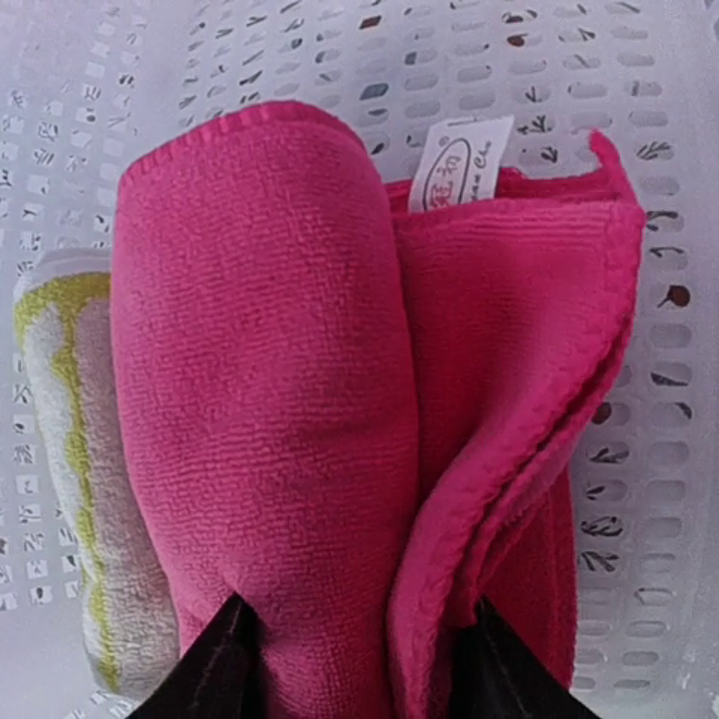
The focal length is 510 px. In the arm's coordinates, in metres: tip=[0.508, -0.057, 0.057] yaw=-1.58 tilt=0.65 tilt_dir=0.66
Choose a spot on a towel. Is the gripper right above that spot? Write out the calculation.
Towel: pixel (267, 390)
Going straight down, the gripper lands at: (355, 617)
Error right in the image ≈ -0.003 m
Error up in the image ≈ 0.047 m
Image right, in the arm's axes = (cos(yaw), sin(yaw)) = (cos(-1.58), sin(-1.58)) = (-0.009, -1.000)
Image up, in the arm's axes = (-sin(yaw), cos(yaw)) = (1.000, -0.009)
Move = error right × image right + error up × image up = -0.003 × (-0.009, -1.000) + 0.047 × (1.000, -0.009) = (0.047, 0.003) m
Goal = tip + move = (0.508, -0.057) + (0.047, 0.003) = (0.555, -0.054) m
Length of the move = √(0.047² + 0.003²) = 0.047 m
Lined up (within 0.02 m)? 0.047 ≥ 0.02, so no
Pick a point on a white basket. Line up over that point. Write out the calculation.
White basket: pixel (35, 98)
Going straight down, the gripper lands at: (355, 617)
Error right in the image ≈ -0.119 m
Error up in the image ≈ 0.151 m
Image right, in the arm's axes = (cos(yaw), sin(yaw)) = (cos(-1.58), sin(-1.58)) = (-0.009, -1.000)
Image up, in the arm's axes = (-sin(yaw), cos(yaw)) = (1.000, -0.009)
Move = error right × image right + error up × image up = -0.119 × (-0.009, -1.000) + 0.151 × (1.000, -0.009) = (0.152, 0.118) m
Goal = tip + move = (0.508, -0.057) + (0.152, 0.118) = (0.660, 0.061) m
Length of the move = √(0.152² + 0.118²) = 0.192 m
Lined up already (within 0.02 m)? 0.192 ≥ 0.02, so no
